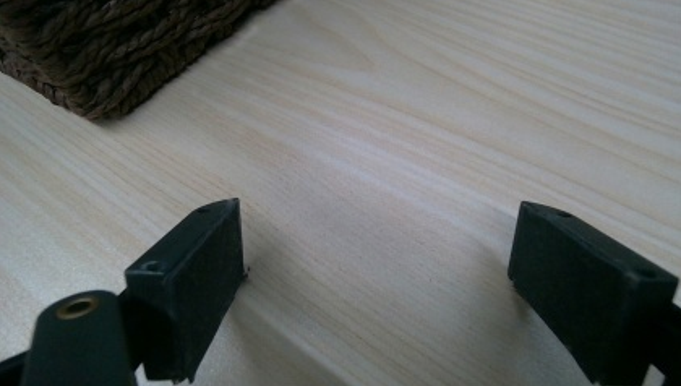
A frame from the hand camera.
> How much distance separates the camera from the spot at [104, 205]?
0.137 m.
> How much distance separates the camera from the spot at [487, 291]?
0.114 m.
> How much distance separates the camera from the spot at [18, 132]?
0.159 m.
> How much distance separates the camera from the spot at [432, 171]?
0.138 m.
